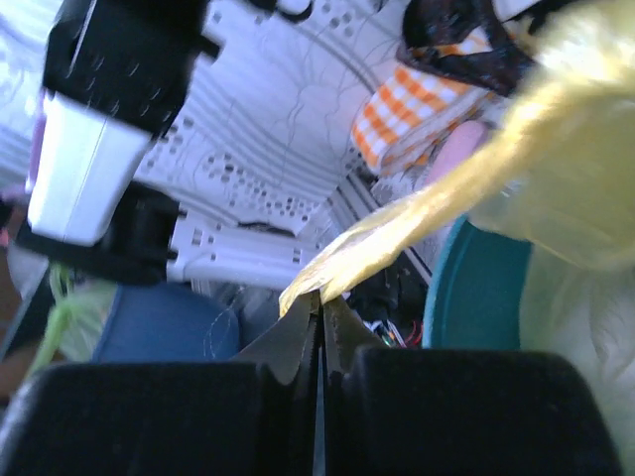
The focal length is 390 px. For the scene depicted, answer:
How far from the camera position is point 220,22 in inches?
21.57

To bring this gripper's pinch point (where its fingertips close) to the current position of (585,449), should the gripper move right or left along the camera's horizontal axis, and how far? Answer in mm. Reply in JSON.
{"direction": "right", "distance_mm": 20}

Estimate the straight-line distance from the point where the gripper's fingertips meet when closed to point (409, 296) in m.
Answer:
0.373

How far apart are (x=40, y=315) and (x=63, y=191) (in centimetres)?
68.3

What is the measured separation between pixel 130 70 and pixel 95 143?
0.057m

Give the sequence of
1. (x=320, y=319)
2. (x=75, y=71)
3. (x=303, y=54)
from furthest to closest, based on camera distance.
1. (x=303, y=54)
2. (x=75, y=71)
3. (x=320, y=319)

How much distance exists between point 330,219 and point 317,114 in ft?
0.671

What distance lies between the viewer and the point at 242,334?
0.852 metres

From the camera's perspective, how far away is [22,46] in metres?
0.490

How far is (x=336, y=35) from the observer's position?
0.613 m

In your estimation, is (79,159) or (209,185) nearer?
(79,159)

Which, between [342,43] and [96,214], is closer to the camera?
[96,214]

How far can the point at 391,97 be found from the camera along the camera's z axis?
2.071ft

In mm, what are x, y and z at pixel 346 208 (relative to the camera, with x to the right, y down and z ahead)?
(54, -68, 755)

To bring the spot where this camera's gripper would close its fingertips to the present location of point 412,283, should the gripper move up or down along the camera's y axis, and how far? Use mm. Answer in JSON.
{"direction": "down", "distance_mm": 35}

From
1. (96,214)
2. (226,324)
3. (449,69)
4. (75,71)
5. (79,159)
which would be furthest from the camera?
(226,324)

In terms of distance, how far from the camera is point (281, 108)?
2.168ft

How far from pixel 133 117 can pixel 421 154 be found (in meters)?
0.475

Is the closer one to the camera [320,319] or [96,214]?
[320,319]

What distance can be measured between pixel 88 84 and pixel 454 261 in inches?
9.12

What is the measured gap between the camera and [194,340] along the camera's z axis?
0.749 m

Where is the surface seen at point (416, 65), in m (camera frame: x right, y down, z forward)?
(0.145, -0.265, 0.572)

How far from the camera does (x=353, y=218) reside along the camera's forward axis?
72.9cm

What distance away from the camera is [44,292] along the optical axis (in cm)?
77.4

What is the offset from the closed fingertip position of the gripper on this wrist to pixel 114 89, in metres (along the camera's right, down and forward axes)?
(-0.119, -0.108, 0.072)

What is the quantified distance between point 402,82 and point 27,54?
0.531 meters

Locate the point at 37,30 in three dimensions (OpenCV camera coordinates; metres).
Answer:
(-0.358, -0.271, 0.484)
